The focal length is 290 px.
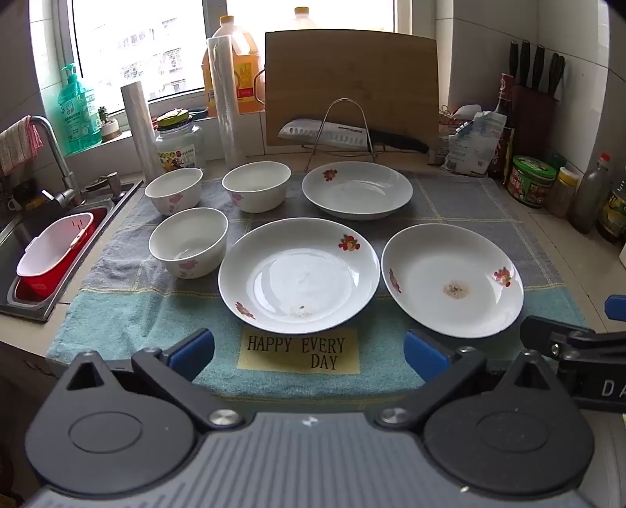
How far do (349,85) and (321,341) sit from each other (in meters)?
0.49

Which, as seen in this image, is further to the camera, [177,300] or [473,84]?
[473,84]

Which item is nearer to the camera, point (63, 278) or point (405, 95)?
point (63, 278)

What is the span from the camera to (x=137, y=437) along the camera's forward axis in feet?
0.15

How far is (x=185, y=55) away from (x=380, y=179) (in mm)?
642

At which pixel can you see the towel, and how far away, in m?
[117, 305], 0.333 m

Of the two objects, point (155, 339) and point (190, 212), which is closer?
point (155, 339)

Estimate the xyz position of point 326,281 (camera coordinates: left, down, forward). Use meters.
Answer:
(-0.019, 0.023, 0.344)

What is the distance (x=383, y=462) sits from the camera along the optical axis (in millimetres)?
45

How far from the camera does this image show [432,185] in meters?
0.52

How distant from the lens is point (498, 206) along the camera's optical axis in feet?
1.53

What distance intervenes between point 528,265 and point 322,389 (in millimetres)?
353

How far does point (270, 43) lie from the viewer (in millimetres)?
463

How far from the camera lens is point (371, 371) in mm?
262

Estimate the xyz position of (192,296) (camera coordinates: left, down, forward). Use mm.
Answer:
(146, 41, 342)

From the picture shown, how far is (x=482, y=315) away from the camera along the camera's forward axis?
29.2cm

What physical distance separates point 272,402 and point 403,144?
20.13 inches

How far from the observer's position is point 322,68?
48.6 centimetres
